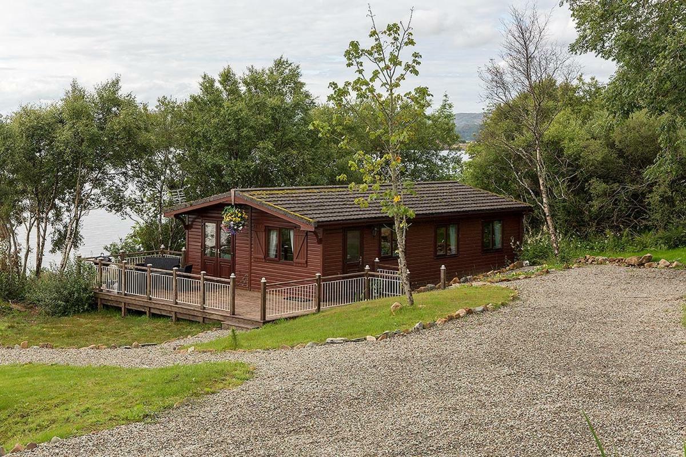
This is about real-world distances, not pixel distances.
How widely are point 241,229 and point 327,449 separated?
51.0ft

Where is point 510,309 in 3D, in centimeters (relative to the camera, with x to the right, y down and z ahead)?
(397, 192, 1609)

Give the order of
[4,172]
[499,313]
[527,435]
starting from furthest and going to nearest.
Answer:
[4,172] > [499,313] > [527,435]

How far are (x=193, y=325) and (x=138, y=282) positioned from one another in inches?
132

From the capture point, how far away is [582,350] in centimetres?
1213

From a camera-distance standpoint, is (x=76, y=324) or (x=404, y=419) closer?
(x=404, y=419)

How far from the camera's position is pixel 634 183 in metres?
29.1

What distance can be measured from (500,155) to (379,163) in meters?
18.2

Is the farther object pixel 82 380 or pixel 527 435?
pixel 82 380

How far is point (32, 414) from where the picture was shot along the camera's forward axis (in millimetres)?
10477

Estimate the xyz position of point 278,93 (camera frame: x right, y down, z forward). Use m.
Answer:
(-3.45, -7.22, 36.34)

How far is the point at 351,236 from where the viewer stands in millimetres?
21656

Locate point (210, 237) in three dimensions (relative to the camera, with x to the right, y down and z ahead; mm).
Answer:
(-4772, 318, 24344)

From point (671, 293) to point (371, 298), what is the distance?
26.8 ft

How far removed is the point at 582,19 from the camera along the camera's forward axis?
21.2 meters

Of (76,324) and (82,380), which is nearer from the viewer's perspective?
(82,380)

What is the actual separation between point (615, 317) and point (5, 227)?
23.6 metres

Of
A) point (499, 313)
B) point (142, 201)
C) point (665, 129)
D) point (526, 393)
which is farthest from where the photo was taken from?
point (142, 201)

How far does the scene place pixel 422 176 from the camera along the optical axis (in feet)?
148

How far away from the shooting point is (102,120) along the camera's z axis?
28266 millimetres

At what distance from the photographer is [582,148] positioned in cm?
2959

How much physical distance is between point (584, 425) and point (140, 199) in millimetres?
27084

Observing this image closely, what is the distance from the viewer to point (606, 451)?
7.36 meters
